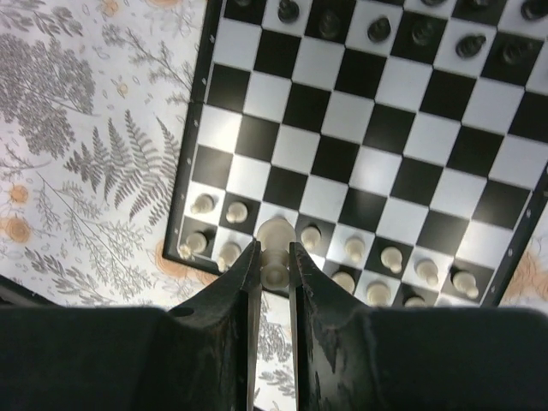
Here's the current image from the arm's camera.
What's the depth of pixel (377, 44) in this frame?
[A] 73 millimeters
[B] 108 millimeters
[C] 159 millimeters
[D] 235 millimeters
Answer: [D] 235 millimeters
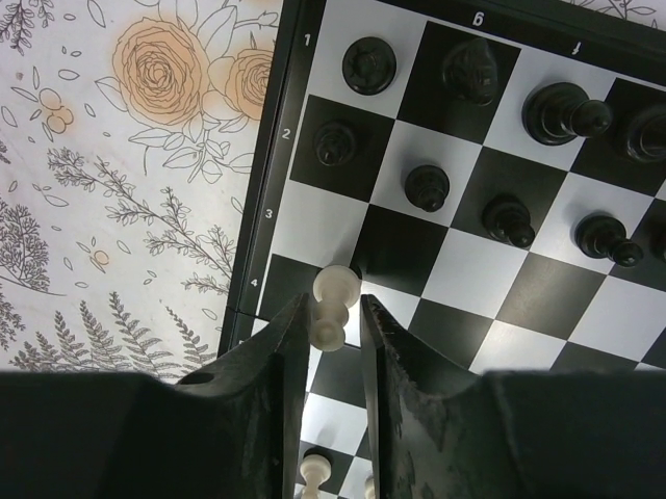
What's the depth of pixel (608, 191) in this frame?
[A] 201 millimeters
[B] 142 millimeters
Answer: [B] 142 millimeters
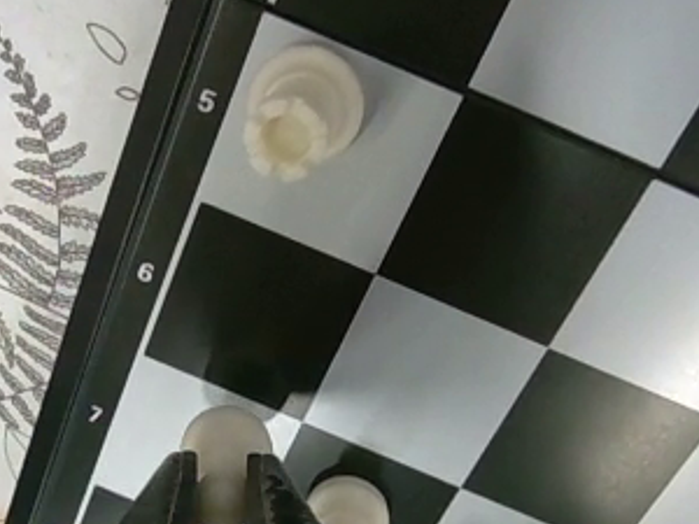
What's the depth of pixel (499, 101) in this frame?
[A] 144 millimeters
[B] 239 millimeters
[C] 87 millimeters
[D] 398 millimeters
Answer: [A] 144 millimeters
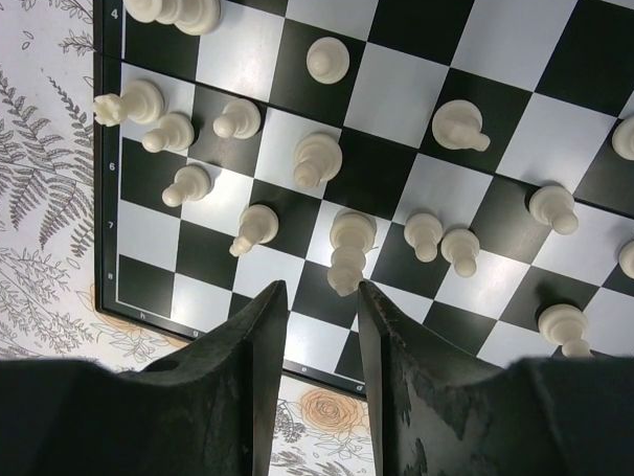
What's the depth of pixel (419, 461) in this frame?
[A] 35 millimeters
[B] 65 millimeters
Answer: [B] 65 millimeters
